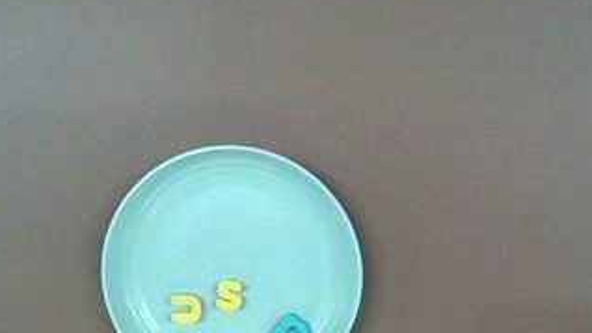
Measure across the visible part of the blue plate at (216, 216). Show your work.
True size ≈ 19.9 cm
Edge pixels: (103, 273), (362, 273)
Size in pixels = 362 - 103 = 259 px
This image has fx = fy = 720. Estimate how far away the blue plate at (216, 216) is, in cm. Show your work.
Depth = focal length · true size / size in pixels = 720 · 19.9 / 259 = 55.3 cm
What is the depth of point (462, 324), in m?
0.583
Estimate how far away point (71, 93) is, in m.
0.551
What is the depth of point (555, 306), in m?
0.580
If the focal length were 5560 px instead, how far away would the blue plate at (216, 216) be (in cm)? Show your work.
Depth = focal length · true size / size in pixels = 5560 · 19.9 / 259 = 427.2 cm
